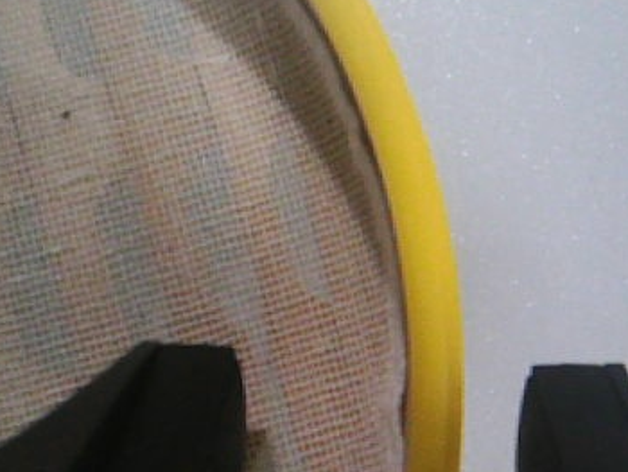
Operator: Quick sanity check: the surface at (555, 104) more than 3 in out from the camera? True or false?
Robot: True.
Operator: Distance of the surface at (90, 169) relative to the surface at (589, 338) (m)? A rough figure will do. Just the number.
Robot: 0.10
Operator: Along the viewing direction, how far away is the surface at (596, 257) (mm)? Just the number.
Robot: 176
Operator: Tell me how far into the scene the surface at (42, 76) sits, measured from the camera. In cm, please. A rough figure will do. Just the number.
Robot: 15
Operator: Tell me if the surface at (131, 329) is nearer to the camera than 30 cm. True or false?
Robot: True.
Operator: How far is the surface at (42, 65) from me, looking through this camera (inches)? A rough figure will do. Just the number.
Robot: 6
